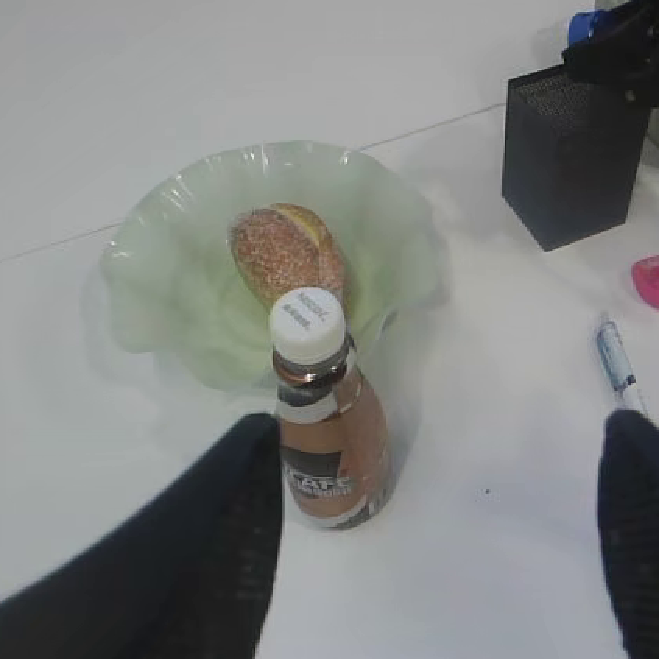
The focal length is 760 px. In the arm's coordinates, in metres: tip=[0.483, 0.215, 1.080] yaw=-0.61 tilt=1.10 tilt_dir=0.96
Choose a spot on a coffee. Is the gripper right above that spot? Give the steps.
Coffee: pixel (327, 412)
Where the gripper would land: below the image
Gap right in the image: about -0.048 m
Gap up in the image: about 0.130 m
Image right, in the arm's axes = (cos(yaw), sin(yaw)) = (cos(-0.61), sin(-0.61)) = (0.820, -0.573)
Image up, in the arm's axes = (-sin(yaw), cos(yaw)) = (0.573, 0.820)
Move = gap right * image right + gap up * image up = -0.048 * (0.820, -0.573) + 0.130 * (0.573, 0.820) = (0.035, 0.134) m
Goal = tip + move = (0.483, 0.215) + (0.035, 0.134) = (0.518, 0.349) m
Length of the move = sqrt(0.035^2 + 0.134^2) = 0.138 m
Lined up (within 0.02 m)? 0.138 >= 0.02, so no
